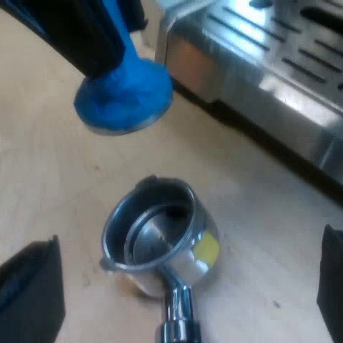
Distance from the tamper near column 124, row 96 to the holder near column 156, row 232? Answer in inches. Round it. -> 3 in
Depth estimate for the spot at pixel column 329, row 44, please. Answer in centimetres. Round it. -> 30 cm
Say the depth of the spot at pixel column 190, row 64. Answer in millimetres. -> 331 mm
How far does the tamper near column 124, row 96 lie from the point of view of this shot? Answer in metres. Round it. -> 0.21 m
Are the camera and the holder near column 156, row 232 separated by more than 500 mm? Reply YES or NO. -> NO
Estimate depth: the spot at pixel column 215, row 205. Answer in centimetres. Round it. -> 29 cm
